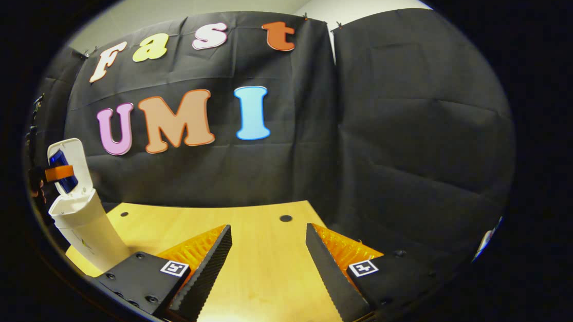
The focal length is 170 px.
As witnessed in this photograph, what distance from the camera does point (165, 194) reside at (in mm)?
728

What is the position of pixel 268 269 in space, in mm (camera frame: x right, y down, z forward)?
(-42, 359, 394)

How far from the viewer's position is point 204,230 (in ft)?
1.85

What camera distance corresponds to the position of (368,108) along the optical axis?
2.755ft

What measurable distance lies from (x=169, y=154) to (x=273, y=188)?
61.2cm

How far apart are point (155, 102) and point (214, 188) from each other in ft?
2.00

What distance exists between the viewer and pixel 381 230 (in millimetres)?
818

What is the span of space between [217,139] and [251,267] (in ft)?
2.19

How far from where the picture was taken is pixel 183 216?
640 millimetres

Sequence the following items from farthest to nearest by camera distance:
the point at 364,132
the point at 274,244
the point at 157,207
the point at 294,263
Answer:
the point at 364,132 → the point at 157,207 → the point at 274,244 → the point at 294,263

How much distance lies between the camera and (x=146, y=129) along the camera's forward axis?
614 millimetres

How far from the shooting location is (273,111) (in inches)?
34.61

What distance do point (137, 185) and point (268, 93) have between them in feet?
3.04

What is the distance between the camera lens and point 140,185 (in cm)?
65.0

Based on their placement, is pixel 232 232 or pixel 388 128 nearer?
pixel 232 232

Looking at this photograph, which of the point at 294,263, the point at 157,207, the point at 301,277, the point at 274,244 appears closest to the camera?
the point at 301,277

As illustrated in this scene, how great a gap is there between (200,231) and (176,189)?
34.9 centimetres

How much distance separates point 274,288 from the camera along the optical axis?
12.50 inches

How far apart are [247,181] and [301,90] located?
2.169 feet

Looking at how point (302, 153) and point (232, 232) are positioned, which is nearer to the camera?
point (232, 232)

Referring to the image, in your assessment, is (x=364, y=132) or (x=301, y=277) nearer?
(x=301, y=277)

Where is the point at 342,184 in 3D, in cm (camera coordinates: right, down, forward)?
(40.3, 18.0, 115.3)

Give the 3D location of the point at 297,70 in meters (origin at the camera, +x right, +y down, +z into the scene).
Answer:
(0.083, -0.608, 0.874)
